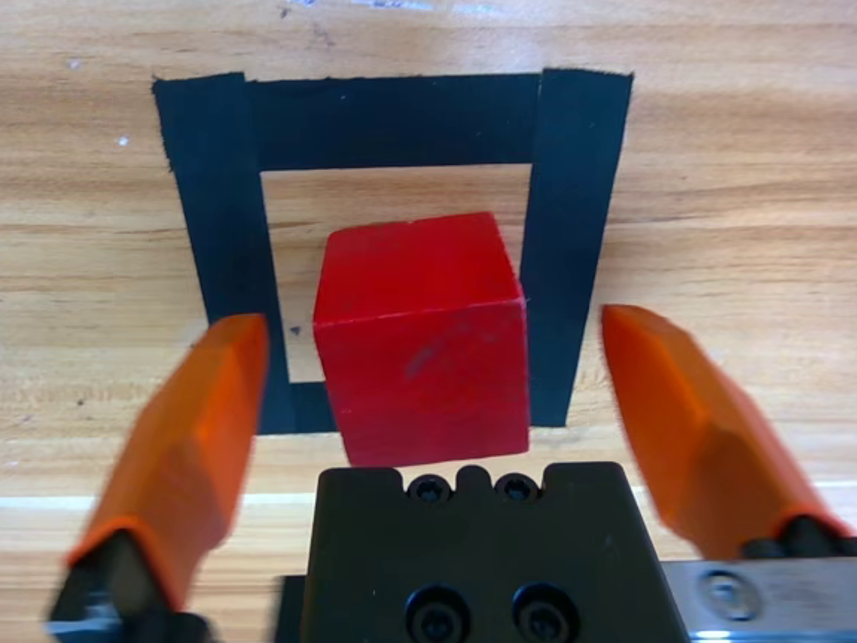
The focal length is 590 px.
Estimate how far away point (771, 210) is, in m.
0.14
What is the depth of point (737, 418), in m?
0.09
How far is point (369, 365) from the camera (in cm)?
10.9
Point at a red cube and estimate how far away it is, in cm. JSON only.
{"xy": [420, 328], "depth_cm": 10.6}
